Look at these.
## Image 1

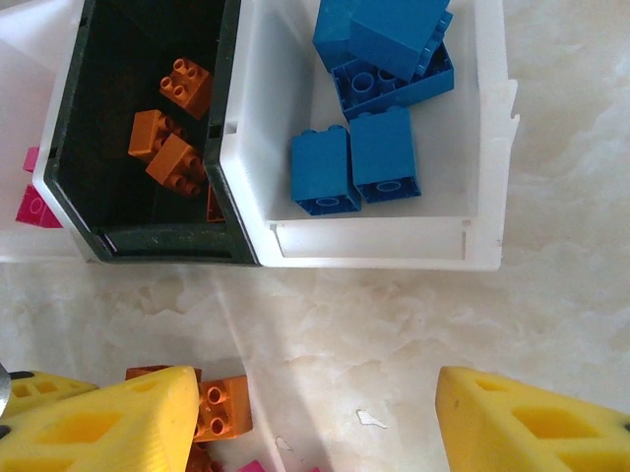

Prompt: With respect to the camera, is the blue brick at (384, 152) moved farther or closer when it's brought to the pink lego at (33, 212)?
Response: Farther.

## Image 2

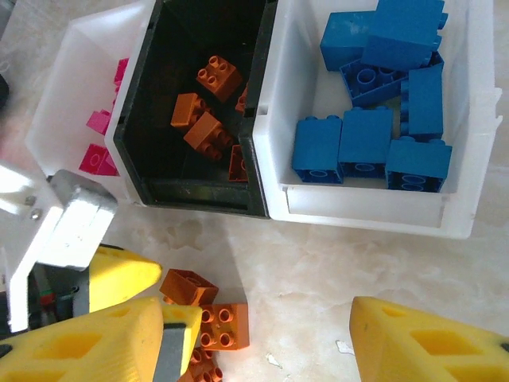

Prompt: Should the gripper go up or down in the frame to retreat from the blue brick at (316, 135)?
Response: Down.

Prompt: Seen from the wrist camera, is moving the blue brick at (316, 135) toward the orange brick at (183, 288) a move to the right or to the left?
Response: Left.

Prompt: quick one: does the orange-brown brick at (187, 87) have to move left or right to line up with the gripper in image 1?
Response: Right.

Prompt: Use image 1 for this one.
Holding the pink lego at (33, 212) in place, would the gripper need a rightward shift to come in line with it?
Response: No.

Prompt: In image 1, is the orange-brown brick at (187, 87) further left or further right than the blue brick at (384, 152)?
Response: Left.

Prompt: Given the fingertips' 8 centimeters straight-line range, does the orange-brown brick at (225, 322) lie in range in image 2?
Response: No.

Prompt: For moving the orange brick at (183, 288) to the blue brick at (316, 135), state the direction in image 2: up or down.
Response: Up.

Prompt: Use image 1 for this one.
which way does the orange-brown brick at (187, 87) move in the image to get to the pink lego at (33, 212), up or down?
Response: Down.

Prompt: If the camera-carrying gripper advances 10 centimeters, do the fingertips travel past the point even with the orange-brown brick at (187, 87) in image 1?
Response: No.

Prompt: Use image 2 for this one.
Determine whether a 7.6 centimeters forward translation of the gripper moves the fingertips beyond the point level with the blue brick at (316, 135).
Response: No.

